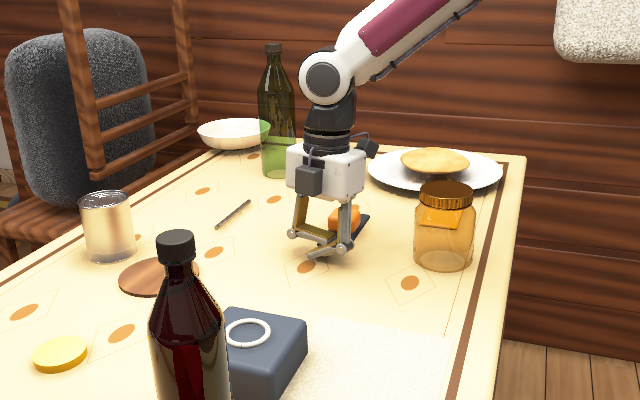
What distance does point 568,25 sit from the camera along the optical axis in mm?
1397

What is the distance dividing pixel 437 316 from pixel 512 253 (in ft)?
0.71

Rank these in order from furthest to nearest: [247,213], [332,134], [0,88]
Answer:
1. [0,88]
2. [247,213]
3. [332,134]

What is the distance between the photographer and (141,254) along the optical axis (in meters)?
0.90

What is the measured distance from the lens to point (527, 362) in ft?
6.19

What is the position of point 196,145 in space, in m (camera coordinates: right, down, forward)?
(-0.444, -0.196, 2.138)

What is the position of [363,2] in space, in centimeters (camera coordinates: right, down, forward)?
(12.8, -58.1, 174.9)

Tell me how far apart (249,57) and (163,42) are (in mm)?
327

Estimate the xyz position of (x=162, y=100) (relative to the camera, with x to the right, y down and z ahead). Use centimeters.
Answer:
(-56.1, -35.4, 211.9)

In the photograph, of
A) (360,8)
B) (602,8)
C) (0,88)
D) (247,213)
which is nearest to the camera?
(247,213)

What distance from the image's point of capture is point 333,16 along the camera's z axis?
5.889ft

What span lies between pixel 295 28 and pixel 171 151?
680 mm

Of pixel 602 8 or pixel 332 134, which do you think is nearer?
pixel 332 134

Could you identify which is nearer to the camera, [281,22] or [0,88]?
[281,22]

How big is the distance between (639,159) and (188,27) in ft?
4.57

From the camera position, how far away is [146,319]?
732mm

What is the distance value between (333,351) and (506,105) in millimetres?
1259

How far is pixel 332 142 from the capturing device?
2.532 feet

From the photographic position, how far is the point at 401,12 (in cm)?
69.3

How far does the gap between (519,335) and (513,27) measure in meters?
0.99

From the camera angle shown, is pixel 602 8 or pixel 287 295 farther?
pixel 602 8

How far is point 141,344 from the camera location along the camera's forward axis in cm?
68.4

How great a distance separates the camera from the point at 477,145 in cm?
178.6
